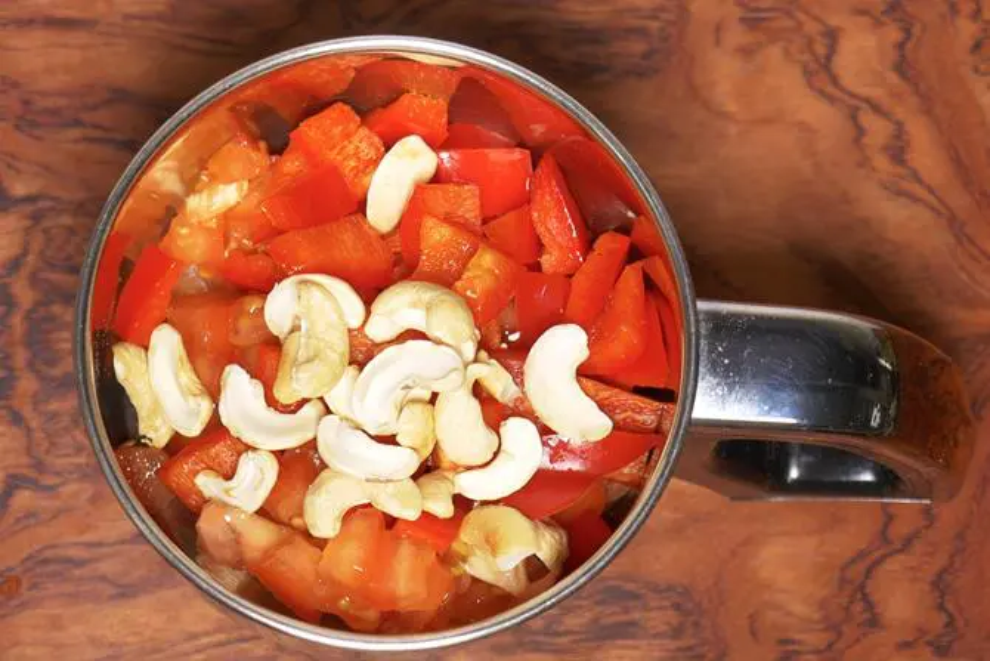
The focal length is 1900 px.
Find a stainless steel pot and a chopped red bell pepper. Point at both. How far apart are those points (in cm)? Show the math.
Stainless steel pot: pixel (726, 392), depth ≈ 34.2 cm
Chopped red bell pepper: pixel (336, 252), depth ≈ 35.5 cm
Gap in the image plane ≈ 7.6 cm
Depth gap = 35.5 − 34.2 = 1.3 cm
Straight-line distance = √(gap in the image plane² + depth gap²) = √(7.6² + 1.3²) = 7.7 cm
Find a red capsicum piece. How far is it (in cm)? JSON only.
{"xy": [557, 221], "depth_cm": 35.9}
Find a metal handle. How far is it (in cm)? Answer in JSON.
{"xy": [822, 408], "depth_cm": 33.9}
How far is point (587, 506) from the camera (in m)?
0.365
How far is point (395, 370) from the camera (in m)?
0.349
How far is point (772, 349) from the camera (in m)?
0.339
